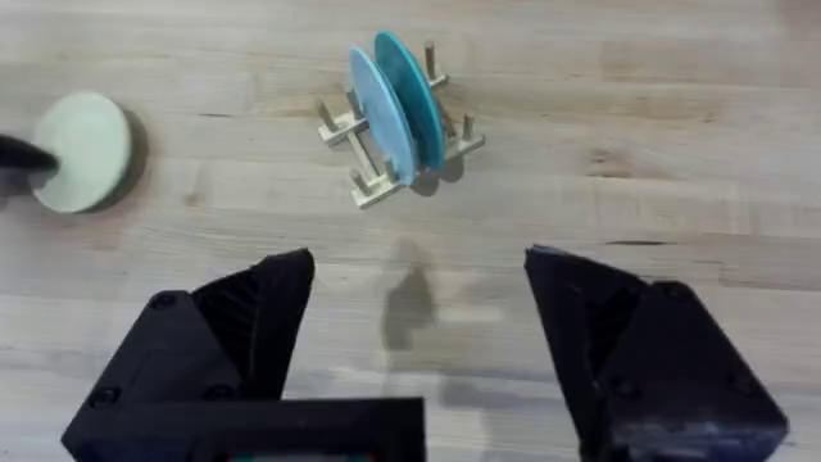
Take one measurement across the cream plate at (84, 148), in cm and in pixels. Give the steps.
Physical size ≈ 12.1 cm
Edge pixels: (82, 91), (82, 211)
Size in the image = 211 - 91 = 120 px
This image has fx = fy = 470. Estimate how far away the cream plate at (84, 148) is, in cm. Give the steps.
Depth = focal length * physical size / size in the image = 470 * 12.1 / 120 = 47.4 cm
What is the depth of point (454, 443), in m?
0.388
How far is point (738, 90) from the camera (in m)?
0.423
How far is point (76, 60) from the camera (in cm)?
47.0
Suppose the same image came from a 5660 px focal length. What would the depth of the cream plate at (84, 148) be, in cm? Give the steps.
Depth = focal length * physical size / size in the image = 5660 * 12.1 / 120 = 570.7 cm
